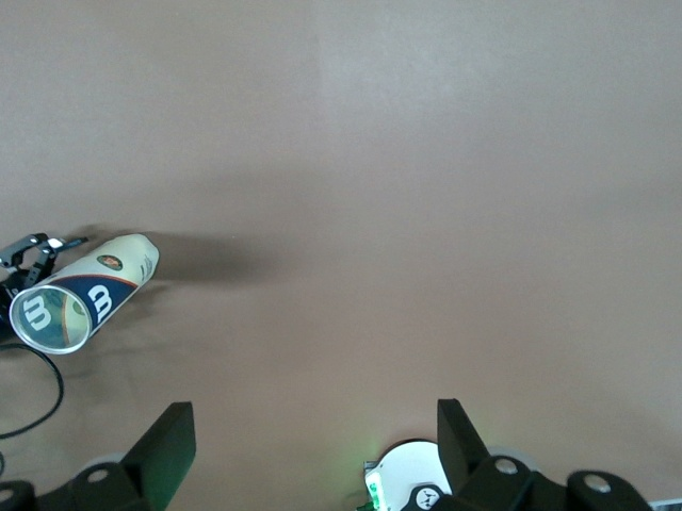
Q: Can you tell me the distance from the gripper's fingers to the blue-and-white tennis-ball can at pixel (58,313)? Reply in plain English.
A: The blue-and-white tennis-ball can at pixel (58,313) lies roughly 43.5 centimeters from the fingertips.
